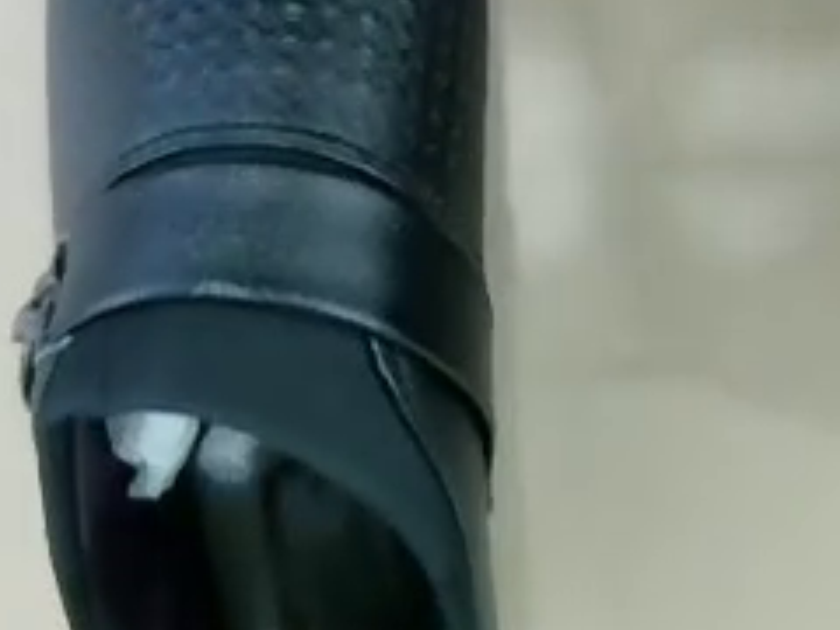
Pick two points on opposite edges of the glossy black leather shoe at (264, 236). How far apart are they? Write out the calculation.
Real size ≈ 6.6 cm
Endpoints: (66, 240), (482, 232)
Size in the image = √((482 - 66)² + (240 - 232)²) = 416 px
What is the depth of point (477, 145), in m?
0.216
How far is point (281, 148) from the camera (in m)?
0.187
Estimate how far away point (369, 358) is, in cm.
18.1
